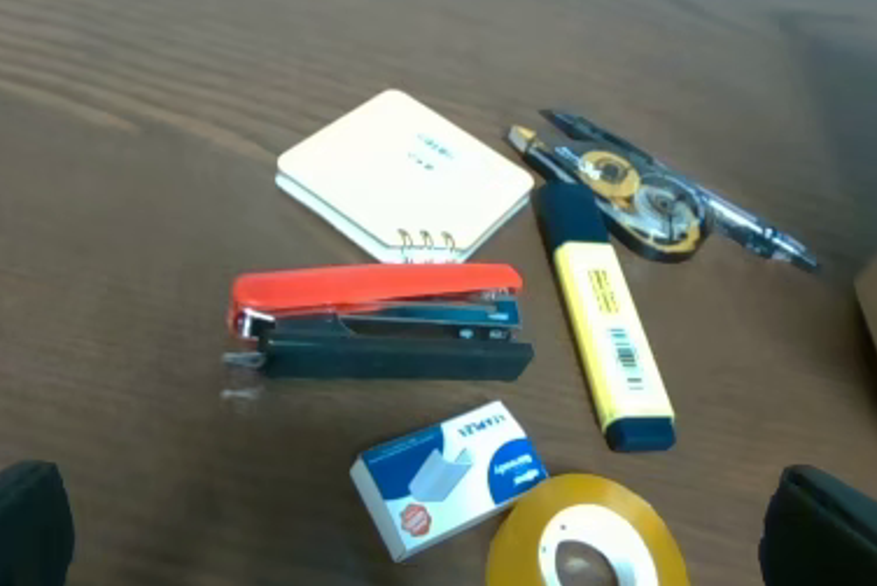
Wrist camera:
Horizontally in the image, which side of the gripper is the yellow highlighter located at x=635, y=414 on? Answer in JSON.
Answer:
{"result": "right"}
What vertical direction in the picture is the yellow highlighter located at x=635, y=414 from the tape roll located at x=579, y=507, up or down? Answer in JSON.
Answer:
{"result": "up"}
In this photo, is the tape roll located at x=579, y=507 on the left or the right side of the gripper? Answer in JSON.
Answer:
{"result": "right"}
